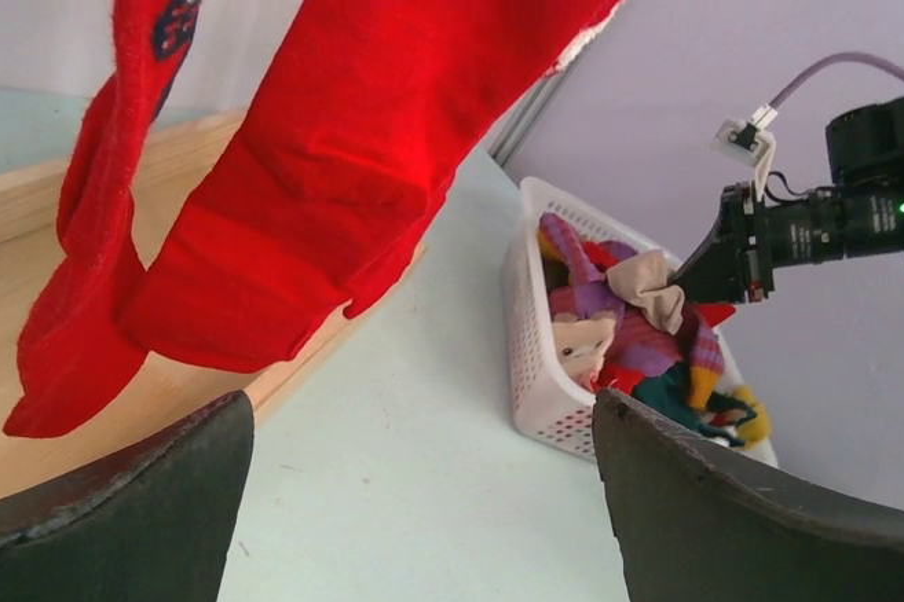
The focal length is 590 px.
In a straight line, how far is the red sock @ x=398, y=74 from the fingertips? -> about 90 mm
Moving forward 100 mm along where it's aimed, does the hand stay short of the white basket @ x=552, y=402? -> yes
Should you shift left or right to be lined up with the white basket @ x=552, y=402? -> right
